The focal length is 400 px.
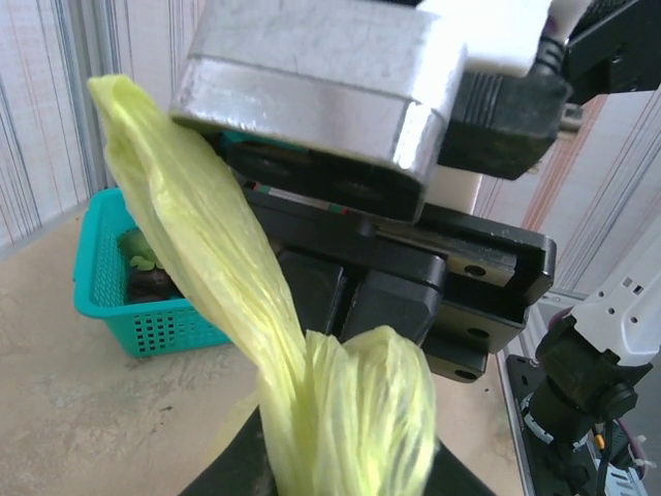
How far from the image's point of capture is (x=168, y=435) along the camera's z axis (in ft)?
1.290

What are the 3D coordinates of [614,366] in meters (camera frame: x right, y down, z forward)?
(0.262, 0.110, 0.362)

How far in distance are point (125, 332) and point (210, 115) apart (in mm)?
422

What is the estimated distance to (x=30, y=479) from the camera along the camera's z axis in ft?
1.123

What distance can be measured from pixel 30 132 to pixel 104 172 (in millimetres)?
160

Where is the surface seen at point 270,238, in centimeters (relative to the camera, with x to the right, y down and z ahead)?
(-1.6, -0.2, 11.1)

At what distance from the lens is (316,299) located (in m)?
0.104

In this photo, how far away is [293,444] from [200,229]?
0.043 m

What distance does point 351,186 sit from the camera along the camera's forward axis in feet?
0.214

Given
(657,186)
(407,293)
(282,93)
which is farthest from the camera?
(657,186)

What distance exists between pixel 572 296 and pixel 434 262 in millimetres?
733

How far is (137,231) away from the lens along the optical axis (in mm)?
564

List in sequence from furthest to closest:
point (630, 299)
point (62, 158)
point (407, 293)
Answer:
point (62, 158) → point (630, 299) → point (407, 293)

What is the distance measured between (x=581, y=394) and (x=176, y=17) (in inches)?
28.88

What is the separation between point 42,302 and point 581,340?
0.623 m

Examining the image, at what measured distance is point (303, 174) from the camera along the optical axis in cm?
6.7

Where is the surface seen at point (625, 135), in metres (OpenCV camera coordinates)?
(0.444, -0.163, 0.591)

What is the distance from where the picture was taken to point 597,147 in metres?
0.604

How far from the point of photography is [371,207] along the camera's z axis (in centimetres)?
7.3

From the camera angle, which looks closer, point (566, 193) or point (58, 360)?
point (58, 360)

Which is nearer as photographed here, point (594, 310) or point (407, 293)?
point (407, 293)

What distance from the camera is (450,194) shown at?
0.359ft

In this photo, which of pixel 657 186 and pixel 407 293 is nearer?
pixel 407 293
